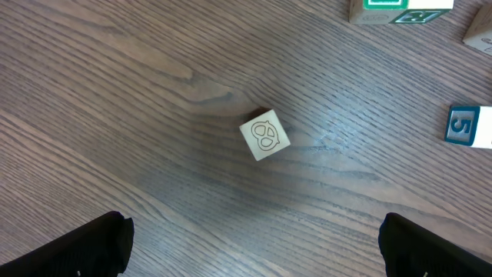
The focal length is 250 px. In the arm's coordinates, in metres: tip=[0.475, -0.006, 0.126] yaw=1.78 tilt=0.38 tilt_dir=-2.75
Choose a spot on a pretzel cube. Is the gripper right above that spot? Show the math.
Pretzel cube: pixel (264, 135)
Where the gripper would land: (256, 164)
Gap right in the image: about 0.007 m
Gap up in the image: about 0.028 m
Image right, in the arm's axes = (cos(yaw), sin(yaw)) = (cos(1.78), sin(1.78)) = (-0.208, 0.978)
Image up, in the arm's axes = (-sin(yaw), cos(yaw)) = (-0.978, -0.208)
Move = gap right * image right + gap up * image up = 0.007 * (-0.208, 0.978) + 0.028 * (-0.978, -0.208) = (-0.029, 0.001) m
Goal = tip + move = (0.475, -0.006) + (-0.029, 0.001) = (0.446, -0.005) m
Distance to move = sqrt((-0.029)^2 + 0.001^2) = 0.029 m
Lined up (within 0.02 m)? 0.029 >= 0.02, so no
